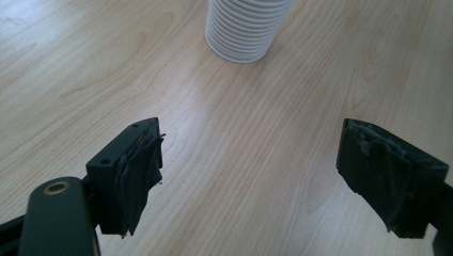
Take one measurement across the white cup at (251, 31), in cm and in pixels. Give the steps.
Physical size ≈ 7.0 cm
Opposite edges: (205, 31), (277, 31)
Size in the image = 277 - 205 = 72 px
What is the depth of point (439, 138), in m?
0.25
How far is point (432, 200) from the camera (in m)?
0.06
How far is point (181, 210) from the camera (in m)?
0.17
